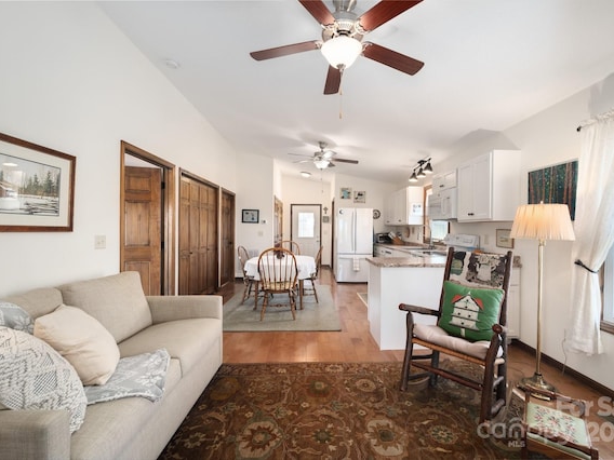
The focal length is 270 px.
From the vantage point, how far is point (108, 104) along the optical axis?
2.37m

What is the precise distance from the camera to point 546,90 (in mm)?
2152

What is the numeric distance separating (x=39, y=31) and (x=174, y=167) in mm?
1735

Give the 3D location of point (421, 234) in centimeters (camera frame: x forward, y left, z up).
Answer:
(540, -235, -10)

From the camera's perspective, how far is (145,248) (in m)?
3.41

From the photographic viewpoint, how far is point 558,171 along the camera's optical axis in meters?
2.30

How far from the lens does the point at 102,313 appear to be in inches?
71.4

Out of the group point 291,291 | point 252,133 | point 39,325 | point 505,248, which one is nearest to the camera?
point 39,325

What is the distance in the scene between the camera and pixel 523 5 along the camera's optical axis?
4.76 ft

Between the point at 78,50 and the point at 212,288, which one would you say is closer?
the point at 78,50

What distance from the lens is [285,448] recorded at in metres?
1.51

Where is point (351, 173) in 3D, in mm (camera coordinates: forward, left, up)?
(6433, -1103, 1367)

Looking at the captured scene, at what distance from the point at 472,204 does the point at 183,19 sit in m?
3.38

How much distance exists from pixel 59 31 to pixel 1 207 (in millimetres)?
1270

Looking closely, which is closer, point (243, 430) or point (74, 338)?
point (74, 338)

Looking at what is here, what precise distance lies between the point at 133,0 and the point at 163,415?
2.82 m

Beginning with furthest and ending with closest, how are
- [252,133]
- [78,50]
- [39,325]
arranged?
[252,133] → [78,50] → [39,325]

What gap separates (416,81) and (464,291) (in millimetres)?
1815

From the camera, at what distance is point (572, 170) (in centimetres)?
217

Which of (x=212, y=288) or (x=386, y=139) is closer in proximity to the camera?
(x=386, y=139)

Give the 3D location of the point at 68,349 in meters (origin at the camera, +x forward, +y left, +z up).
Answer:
(1.31, 1.09, -0.55)

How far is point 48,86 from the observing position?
6.09 ft

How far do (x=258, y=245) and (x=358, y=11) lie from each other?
497 cm
